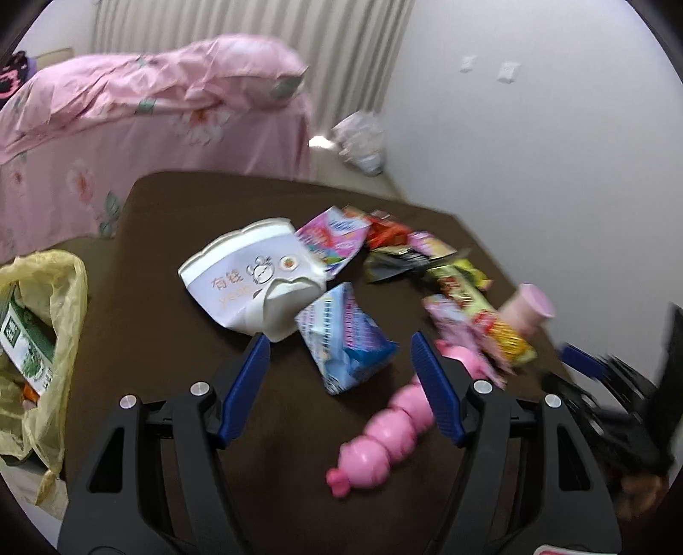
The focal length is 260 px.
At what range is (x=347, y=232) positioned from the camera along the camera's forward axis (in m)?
0.265

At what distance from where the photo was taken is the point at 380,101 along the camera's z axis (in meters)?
1.863

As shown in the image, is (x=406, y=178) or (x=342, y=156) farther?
(x=342, y=156)

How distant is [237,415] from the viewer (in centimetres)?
6.9

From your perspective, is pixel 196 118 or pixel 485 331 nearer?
pixel 485 331

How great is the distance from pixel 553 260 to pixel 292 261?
0.809 meters

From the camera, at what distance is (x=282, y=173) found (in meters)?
0.448

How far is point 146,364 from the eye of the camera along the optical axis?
12.7 centimetres

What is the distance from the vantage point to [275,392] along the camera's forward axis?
0.148m

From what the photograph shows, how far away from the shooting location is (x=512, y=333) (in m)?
0.218

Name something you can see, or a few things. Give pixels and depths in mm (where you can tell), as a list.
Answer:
- yellow plastic bag [64,290]
- crushed white paper bowl [256,278]: 182 mm
- brown table [265,427]: 130 mm
- pink caterpillar-shaped toy bottle [384,436]: 123 mm

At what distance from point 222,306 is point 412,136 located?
1628 mm

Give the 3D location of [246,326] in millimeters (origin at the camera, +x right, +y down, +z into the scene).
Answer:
(-57, 33, 152)

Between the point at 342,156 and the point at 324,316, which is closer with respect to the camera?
the point at 324,316

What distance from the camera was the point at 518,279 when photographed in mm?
755

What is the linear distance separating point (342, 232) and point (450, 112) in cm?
123.3

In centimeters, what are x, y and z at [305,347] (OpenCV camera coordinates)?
(-2.4, 5.3, 17.9)

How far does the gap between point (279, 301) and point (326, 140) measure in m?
2.215
